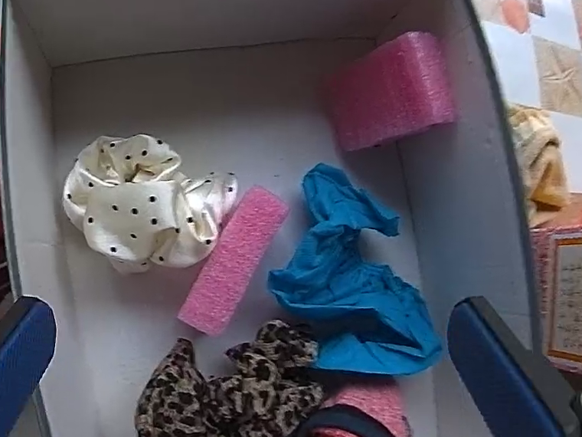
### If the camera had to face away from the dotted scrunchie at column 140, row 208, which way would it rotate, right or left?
Right.

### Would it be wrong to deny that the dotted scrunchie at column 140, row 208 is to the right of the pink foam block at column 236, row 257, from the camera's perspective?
No.

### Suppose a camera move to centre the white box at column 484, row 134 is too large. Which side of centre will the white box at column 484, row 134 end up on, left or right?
Left.

